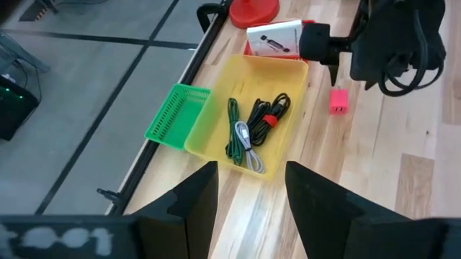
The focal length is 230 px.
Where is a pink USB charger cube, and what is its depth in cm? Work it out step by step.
Position in the image: (338, 93)
Endpoints: (338, 89), (338, 114)
Size in pixels = 114 − 89 = 25 px
Actual size ≈ 5.0 cm
Depth = focal length × actual size / size in pixels = 230 × 5.0 / 25 = 46.0 cm
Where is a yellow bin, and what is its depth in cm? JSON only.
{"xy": [255, 78], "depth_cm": 57.9}
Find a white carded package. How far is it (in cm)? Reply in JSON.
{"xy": [272, 38], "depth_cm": 51.6}
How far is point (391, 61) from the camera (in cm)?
26.6
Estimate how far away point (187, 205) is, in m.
0.07
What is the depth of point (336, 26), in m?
0.59
